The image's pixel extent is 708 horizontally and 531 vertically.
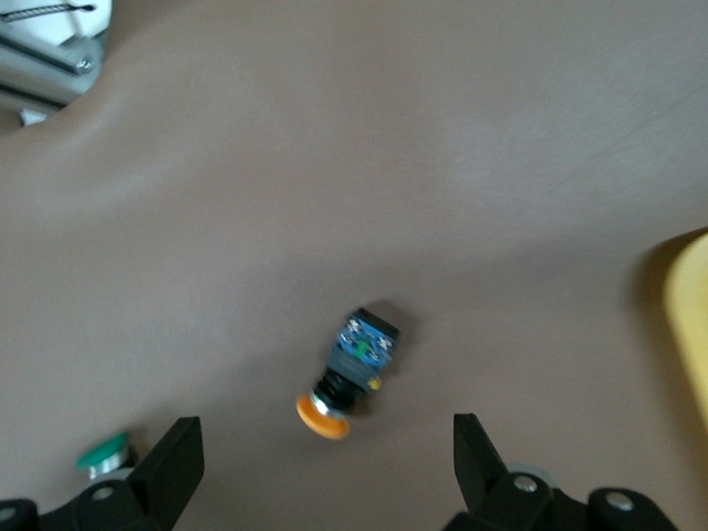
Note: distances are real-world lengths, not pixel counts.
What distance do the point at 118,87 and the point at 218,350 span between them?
0.695 ft

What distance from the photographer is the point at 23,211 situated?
348 millimetres

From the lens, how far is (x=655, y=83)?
0.25m

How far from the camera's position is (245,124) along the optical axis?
0.30 meters

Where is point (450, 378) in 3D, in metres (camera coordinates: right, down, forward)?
(0.064, 0.076, 0.289)

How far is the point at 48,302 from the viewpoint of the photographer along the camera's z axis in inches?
13.84

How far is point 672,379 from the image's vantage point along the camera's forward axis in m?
0.26

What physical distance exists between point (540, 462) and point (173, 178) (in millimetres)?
326

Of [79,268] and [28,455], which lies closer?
[79,268]

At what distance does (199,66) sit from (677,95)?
0.31 metres

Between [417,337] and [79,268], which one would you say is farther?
[79,268]

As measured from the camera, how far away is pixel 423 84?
0.28m

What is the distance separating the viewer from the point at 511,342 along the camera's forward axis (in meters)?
0.28

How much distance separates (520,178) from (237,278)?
20.6cm

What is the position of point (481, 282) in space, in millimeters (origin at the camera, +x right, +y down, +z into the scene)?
(82, 10, 279)

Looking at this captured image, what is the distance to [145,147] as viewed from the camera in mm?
320

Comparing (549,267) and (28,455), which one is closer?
(549,267)
